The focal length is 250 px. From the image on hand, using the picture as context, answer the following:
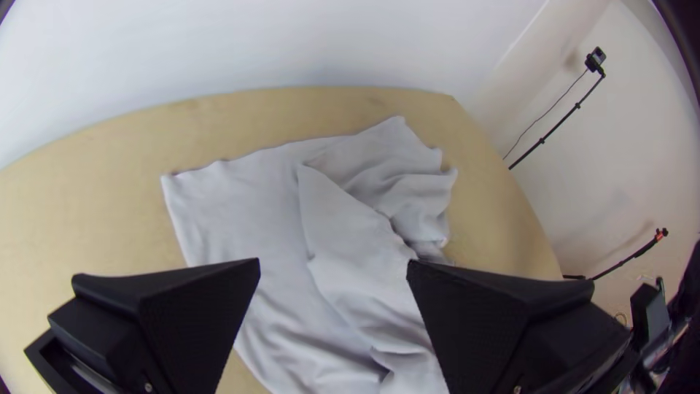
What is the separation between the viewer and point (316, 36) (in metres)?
0.318

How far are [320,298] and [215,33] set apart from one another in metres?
0.329

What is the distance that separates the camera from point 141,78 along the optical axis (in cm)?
22.4

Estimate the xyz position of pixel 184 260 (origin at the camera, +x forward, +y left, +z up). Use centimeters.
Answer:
(19.3, 13.5, -5.5)

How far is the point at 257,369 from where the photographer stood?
0.169m

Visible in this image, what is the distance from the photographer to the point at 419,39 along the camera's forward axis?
0.407 meters

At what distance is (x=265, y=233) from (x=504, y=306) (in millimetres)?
216

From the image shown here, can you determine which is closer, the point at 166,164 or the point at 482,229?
the point at 166,164

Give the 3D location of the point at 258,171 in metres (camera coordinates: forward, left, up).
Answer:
(0.267, 0.083, 0.032)

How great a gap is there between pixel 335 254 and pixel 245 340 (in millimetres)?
114

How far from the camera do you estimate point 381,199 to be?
0.304 metres

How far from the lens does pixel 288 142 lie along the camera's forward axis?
301mm

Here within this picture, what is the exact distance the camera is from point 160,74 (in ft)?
0.790

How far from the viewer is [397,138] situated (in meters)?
0.383

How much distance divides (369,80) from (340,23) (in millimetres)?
163

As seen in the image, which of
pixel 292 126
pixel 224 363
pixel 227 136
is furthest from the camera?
pixel 292 126

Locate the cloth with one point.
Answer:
(351, 241)

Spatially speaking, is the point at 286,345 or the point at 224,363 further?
the point at 286,345
